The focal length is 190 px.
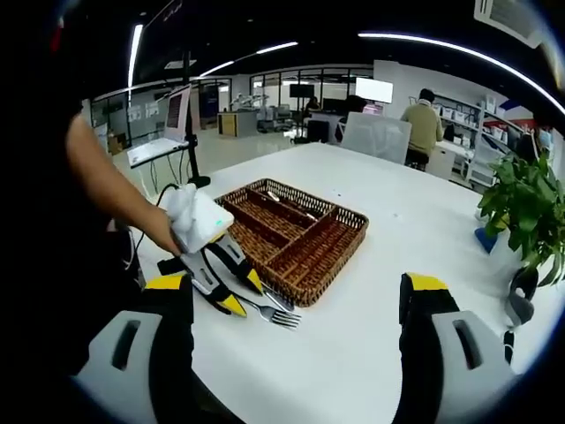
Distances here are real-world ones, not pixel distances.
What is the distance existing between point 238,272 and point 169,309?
22.2 cm

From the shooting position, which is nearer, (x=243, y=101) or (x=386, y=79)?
(x=386, y=79)

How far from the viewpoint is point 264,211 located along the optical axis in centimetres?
50.9

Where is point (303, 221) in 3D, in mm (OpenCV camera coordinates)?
(27, 57, 442)

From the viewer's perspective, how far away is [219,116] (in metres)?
4.788

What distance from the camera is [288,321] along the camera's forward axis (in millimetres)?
244

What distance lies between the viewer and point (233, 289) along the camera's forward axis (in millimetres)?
294

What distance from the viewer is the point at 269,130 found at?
208.48 inches

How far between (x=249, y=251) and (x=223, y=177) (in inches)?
17.29

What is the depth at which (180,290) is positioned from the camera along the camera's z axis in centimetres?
7.6

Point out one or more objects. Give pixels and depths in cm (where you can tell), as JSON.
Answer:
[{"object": "fork", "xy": [275, 314], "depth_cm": 25.5}, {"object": "potted plant", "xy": [521, 203]}]

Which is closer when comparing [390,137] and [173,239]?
[173,239]

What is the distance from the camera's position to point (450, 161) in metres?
1.950

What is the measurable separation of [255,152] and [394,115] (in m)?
3.646

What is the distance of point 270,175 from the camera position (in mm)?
745

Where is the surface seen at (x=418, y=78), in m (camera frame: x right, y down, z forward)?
(3.220, -3.041, 3.224)

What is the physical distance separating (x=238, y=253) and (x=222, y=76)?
6711mm

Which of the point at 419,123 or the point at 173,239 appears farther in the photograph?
the point at 419,123
